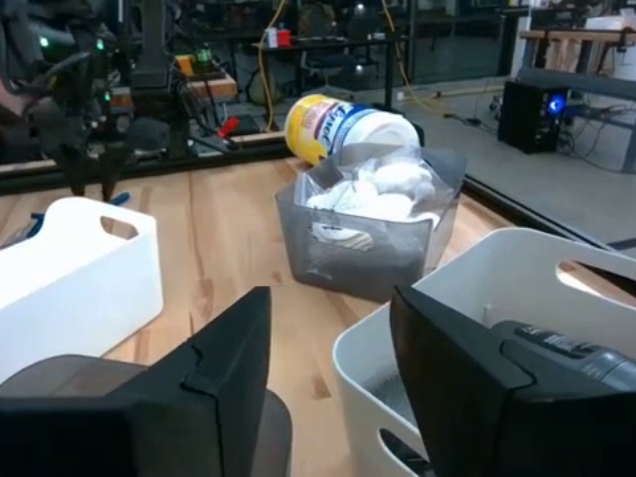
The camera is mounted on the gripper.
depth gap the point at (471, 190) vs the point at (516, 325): 10 in
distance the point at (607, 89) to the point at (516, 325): 141 in
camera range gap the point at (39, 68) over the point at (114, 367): 8 in
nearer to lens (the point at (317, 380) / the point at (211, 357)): the point at (211, 357)
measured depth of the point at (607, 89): 123 in
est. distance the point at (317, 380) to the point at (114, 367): 6 in
